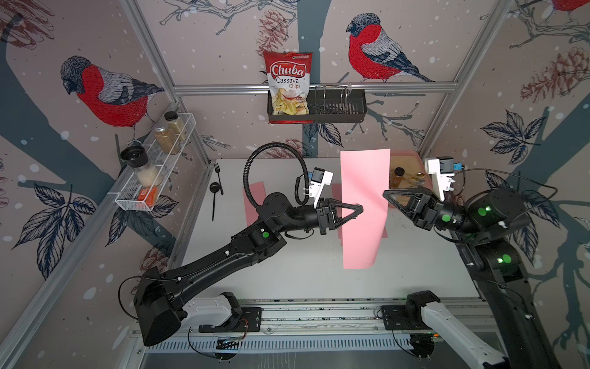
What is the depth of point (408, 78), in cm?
95.6
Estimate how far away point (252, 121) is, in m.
1.118
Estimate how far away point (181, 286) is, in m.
0.414
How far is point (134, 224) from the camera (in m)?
0.758
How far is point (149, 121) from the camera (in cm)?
84.8
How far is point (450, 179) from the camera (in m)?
0.459
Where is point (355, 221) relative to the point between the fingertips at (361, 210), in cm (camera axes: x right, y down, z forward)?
-1.3, 2.6, 0.4
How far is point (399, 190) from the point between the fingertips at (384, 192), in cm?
3.1
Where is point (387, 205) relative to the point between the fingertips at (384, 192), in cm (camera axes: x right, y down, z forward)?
1.1, 2.9, 1.0
